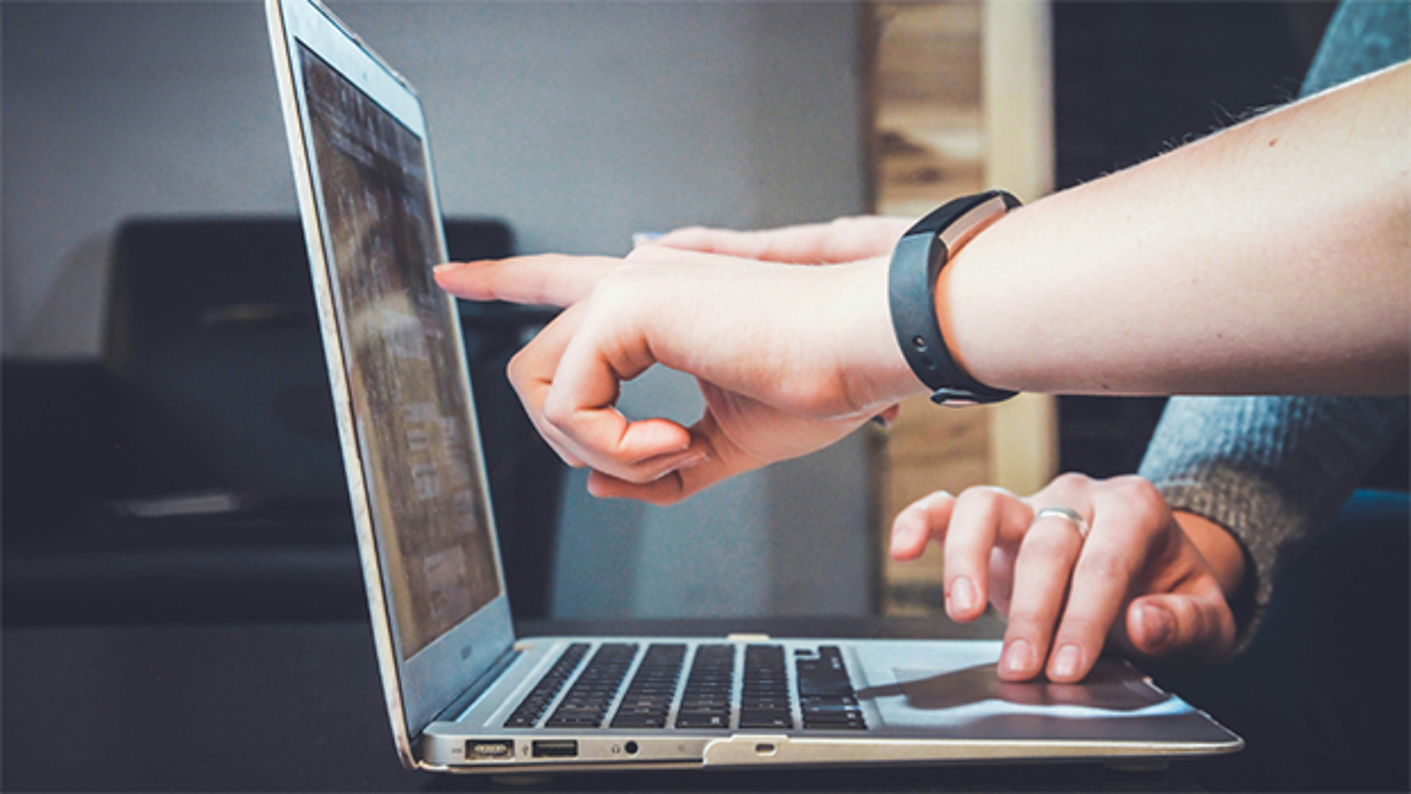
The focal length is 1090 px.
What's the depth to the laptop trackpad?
Along the camera's viewing axis, the laptop trackpad is 13.3 inches out.
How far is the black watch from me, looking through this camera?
From the lens, the black watch is about 11.6 inches away.
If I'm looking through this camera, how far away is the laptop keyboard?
Seen from the camera, the laptop keyboard lies at a depth of 13.1 inches.
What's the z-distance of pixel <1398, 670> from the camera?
Along the camera's viewing axis, pixel <1398, 670> is 16.9 inches out.
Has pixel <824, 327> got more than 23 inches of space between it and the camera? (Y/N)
N
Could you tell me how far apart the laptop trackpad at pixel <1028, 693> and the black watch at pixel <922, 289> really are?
As the crow flies, the laptop trackpad at pixel <1028, 693> to the black watch at pixel <922, 289> is 5.3 inches.
